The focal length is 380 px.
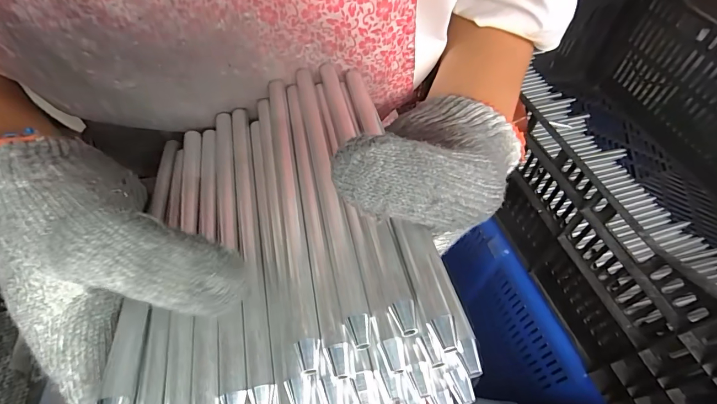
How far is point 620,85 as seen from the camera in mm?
753

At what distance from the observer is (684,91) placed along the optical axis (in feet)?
2.129

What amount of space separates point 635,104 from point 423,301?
83.4 centimetres

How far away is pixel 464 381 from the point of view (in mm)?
113

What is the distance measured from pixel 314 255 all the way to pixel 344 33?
0.119 metres

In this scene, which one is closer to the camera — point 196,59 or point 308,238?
point 308,238

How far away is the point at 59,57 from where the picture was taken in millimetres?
165

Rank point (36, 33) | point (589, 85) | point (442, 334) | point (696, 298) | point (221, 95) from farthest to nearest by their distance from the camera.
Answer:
point (589, 85)
point (696, 298)
point (221, 95)
point (36, 33)
point (442, 334)

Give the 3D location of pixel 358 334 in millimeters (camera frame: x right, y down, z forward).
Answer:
(0, 41, 116)

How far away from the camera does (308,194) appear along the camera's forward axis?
157 mm

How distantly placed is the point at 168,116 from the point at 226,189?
2.48 inches

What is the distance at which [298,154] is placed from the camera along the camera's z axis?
174mm

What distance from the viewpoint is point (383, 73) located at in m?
0.215

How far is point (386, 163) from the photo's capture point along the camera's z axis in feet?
0.371

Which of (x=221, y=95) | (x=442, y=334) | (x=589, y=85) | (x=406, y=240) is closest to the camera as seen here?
(x=442, y=334)

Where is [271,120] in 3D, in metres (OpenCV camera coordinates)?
(-0.045, -0.042, 0.194)

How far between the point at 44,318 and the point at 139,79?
0.111 m

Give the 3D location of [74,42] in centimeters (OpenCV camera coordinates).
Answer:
(-12.1, -6.8, 16.0)

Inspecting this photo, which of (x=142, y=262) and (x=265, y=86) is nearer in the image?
(x=142, y=262)

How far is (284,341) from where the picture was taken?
127 millimetres

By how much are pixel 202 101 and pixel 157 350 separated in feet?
0.416

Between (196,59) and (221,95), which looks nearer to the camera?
(196,59)

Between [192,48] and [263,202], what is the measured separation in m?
0.079
